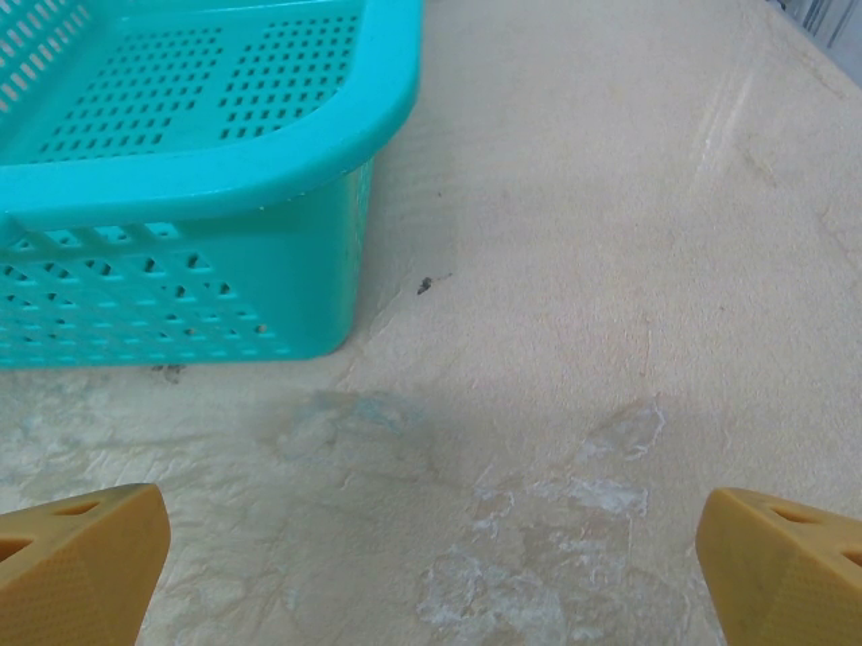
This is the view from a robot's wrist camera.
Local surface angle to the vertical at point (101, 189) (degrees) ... 66
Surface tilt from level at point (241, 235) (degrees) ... 73
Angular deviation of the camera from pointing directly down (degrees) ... 37
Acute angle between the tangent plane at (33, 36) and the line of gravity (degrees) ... 16
